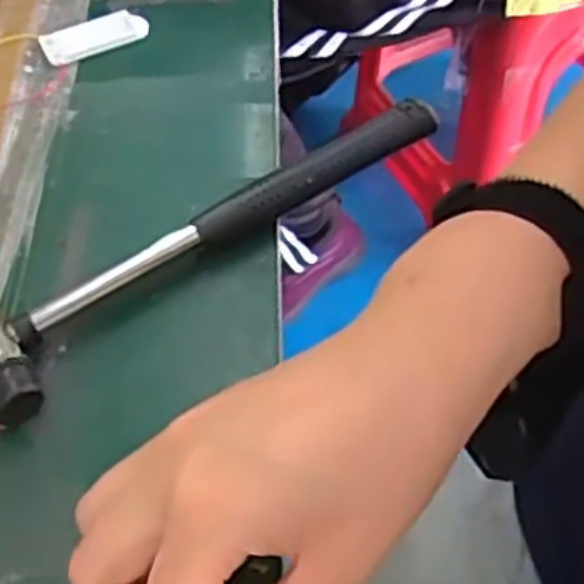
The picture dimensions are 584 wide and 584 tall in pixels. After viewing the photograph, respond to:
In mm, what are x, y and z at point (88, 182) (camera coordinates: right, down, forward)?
(-98, -53, 422)

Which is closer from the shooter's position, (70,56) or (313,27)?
(70,56)

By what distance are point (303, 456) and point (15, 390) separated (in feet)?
0.443

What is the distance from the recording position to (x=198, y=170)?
0.428 m

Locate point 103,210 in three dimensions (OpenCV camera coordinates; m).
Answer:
(-0.088, -0.039, 0.413)

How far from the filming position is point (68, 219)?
0.409 m

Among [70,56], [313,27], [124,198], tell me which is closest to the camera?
[124,198]

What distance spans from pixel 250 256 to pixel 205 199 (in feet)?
0.139

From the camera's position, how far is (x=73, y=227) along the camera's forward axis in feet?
1.333

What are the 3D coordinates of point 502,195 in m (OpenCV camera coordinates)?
(0.075, -0.035, 0.316)

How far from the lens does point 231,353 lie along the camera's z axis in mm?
372

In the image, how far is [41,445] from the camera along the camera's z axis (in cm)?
34.4

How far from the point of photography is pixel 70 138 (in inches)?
17.22

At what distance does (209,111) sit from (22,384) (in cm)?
17.9

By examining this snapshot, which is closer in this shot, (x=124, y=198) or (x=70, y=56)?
(x=124, y=198)

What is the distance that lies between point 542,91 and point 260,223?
0.744 meters

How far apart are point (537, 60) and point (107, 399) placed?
794 mm

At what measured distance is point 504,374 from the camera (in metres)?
0.280

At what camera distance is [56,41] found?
18.41 inches

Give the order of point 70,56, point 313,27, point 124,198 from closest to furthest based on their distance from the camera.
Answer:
1. point 124,198
2. point 70,56
3. point 313,27

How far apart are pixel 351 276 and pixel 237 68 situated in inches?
31.88

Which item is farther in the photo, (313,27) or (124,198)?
(313,27)

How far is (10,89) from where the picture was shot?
449 mm
